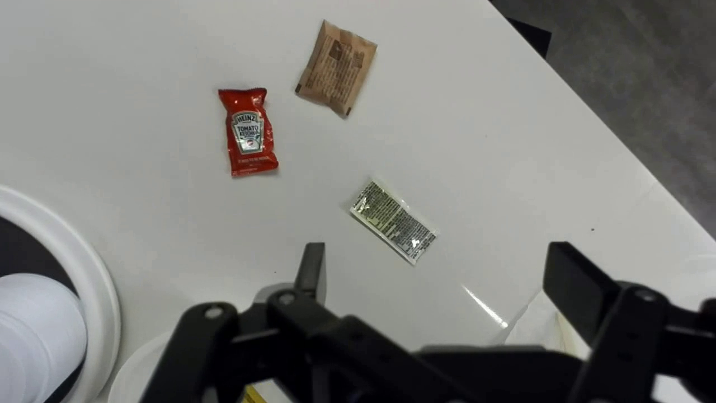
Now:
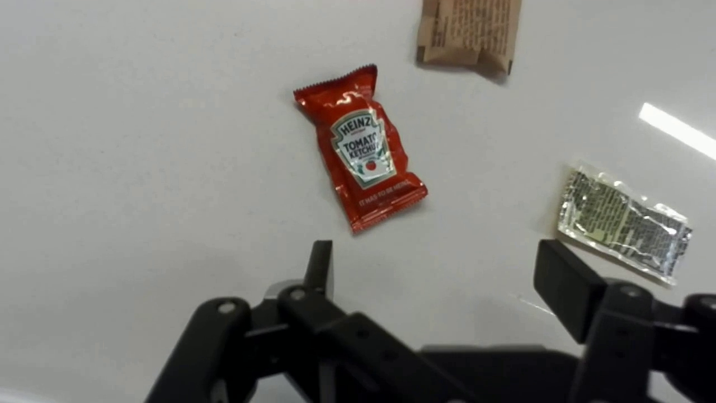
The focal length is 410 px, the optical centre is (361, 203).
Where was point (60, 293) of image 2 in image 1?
[69, 158]
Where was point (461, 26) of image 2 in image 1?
[325, 79]
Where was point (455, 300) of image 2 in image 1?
[279, 230]
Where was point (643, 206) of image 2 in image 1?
[407, 213]
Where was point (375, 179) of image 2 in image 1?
[249, 150]
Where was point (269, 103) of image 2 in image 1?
[204, 91]
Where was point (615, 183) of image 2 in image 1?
[394, 196]
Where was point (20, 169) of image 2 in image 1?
[64, 88]
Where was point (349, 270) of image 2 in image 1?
[224, 195]
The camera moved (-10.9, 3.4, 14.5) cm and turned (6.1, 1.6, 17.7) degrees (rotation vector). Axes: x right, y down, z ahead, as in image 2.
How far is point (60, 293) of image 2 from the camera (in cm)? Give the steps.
In image 1: (69, 158)
Lens distortion: small
Without the rotation = (69, 158) rotated by (-6.1, -1.6, -17.7) degrees = (57, 296)
Shift in x = 57 - 60 = -3 px, too small to triangulate
Depth ≈ 17.4 cm
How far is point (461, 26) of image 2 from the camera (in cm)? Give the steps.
In image 1: (325, 79)
Lens distortion: small
Without the rotation = (325, 79) rotated by (-6.1, -1.6, -17.7) degrees = (286, 142)
Shift in x = 286 - 461 = -175 px
Pixels from centre = 286 - 361 = -75 px
Depth = (focal length × move right - pixels from centre × move ahead) / shift = (410 × (-10.9) - (-75) × 14.5) / (-175) = (-4469 - (-1087.5)) / (-175) = -3381.5 / (-175) = 19.3 cm
